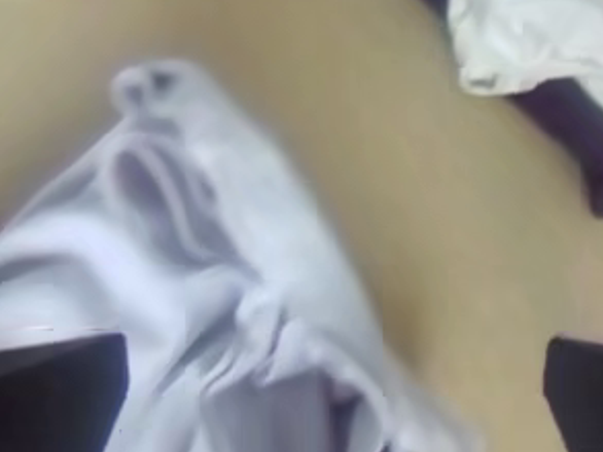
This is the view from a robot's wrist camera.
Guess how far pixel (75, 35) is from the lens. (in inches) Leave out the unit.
12.1
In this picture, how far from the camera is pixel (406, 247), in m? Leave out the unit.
0.390
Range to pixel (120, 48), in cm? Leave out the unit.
31.9
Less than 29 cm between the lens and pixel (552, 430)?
no
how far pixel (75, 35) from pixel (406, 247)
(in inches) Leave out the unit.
8.2
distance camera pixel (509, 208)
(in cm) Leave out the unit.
46.2
